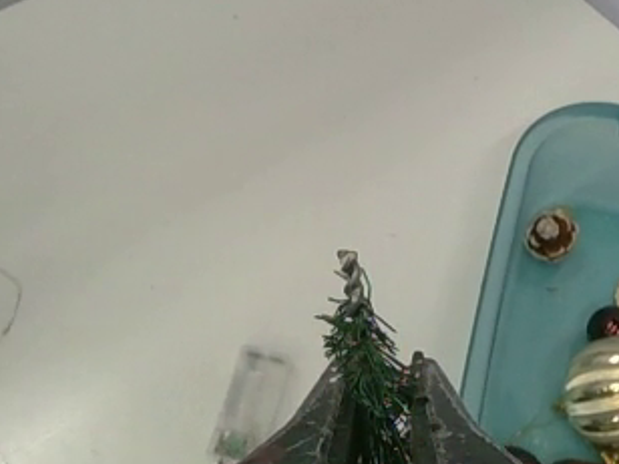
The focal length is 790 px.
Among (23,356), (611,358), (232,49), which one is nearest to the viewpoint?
(611,358)

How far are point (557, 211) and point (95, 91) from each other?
0.376 m

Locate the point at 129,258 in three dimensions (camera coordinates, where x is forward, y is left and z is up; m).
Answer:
(0.582, 0.126, -0.019)

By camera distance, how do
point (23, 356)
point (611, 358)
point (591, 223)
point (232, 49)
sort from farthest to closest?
point (232, 49), point (591, 223), point (23, 356), point (611, 358)

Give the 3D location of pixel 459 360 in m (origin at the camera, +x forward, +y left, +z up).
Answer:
(0.545, -0.106, -0.091)

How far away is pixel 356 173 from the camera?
625 mm

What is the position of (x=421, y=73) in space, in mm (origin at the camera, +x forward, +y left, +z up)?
(680, -97, 137)

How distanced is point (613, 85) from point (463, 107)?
145 millimetres

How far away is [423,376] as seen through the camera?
13.2 centimetres

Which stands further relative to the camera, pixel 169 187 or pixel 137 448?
pixel 169 187

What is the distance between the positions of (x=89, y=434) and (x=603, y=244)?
0.397 m

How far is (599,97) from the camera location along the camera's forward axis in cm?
67.4

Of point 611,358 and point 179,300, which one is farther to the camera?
point 179,300

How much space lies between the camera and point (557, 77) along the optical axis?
26.96 inches

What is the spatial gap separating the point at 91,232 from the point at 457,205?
273 millimetres

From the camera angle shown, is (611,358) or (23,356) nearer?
(611,358)

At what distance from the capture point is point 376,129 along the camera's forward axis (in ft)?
2.125

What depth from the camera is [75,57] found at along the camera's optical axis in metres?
0.676

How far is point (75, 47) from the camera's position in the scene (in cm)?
68.1

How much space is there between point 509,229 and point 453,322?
0.296ft

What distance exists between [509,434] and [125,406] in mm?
255

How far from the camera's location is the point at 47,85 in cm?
66.0

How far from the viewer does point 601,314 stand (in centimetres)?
53.4
